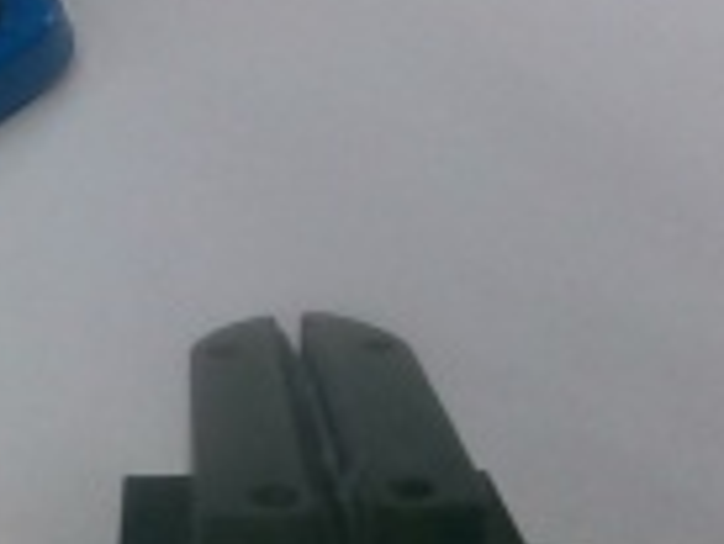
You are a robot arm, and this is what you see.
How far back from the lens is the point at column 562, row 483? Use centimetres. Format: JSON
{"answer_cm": 14.9}
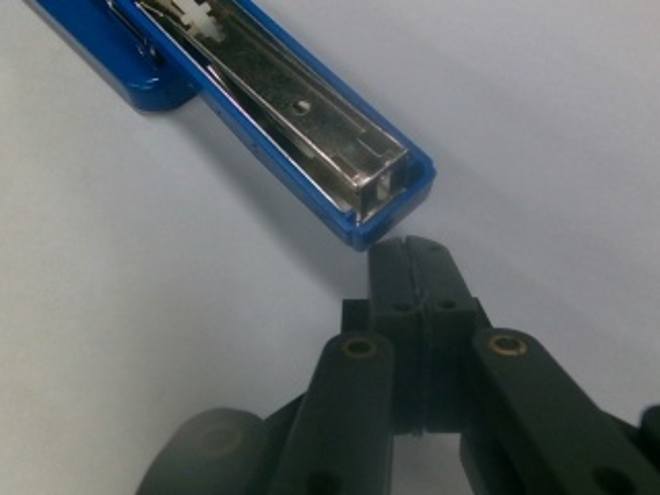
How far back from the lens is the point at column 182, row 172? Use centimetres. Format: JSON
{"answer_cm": 13.5}
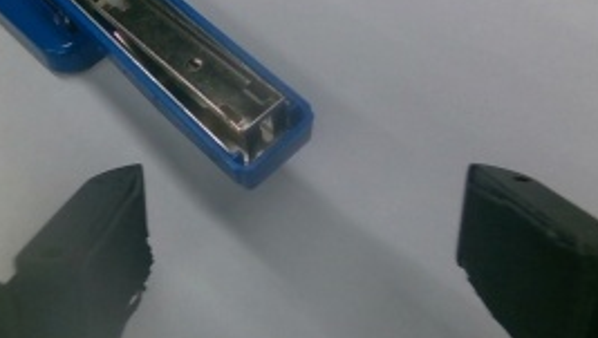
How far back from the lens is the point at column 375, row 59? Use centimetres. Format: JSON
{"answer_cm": 16.4}
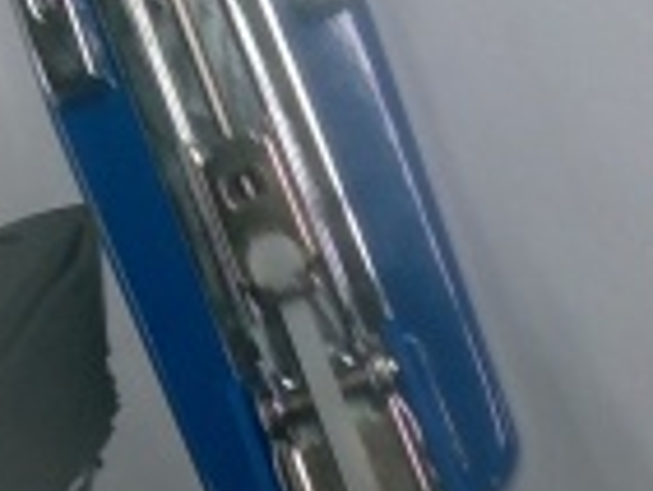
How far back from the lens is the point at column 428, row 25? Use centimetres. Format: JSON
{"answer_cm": 17.7}
